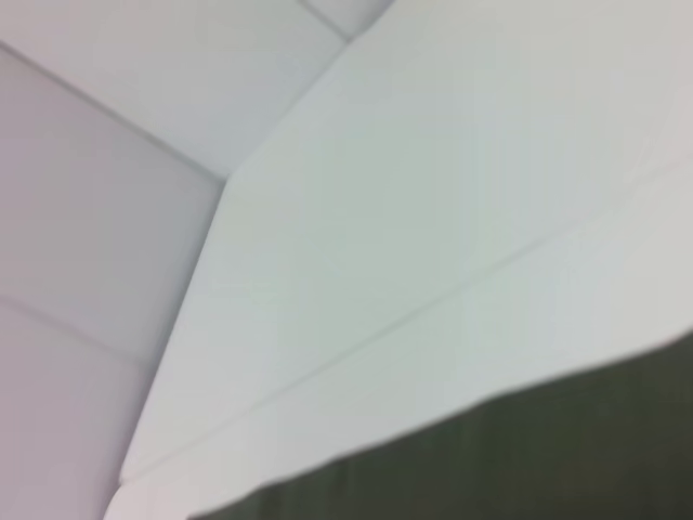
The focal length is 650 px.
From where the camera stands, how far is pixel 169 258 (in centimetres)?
113.6

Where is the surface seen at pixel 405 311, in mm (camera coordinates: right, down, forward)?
(41, 39, 513)

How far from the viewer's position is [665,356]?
291mm

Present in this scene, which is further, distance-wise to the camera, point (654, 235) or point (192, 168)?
point (192, 168)

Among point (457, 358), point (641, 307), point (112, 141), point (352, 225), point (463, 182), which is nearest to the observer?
point (641, 307)

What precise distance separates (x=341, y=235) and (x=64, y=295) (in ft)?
1.695

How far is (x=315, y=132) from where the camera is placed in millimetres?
949

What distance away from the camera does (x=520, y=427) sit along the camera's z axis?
34.0cm

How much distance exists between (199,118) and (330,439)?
0.770 m

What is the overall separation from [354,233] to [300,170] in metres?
0.284

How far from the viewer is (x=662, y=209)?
352 mm

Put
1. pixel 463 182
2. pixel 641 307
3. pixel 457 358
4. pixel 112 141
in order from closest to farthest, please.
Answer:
pixel 641 307 < pixel 457 358 < pixel 463 182 < pixel 112 141

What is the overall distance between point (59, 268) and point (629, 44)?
852 mm

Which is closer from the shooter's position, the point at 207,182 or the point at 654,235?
the point at 654,235

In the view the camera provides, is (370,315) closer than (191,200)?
Yes

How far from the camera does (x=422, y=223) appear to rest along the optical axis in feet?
1.835

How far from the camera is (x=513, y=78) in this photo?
553 millimetres

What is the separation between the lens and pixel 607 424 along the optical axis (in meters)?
0.292

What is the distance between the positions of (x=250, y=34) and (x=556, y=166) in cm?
66.8

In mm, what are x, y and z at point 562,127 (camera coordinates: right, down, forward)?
(147, -94, 462)

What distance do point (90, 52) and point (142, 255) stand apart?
1.083ft

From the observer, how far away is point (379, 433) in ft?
1.501

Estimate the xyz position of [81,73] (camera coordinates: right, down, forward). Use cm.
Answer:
(-44.2, -30.7, 107.9)
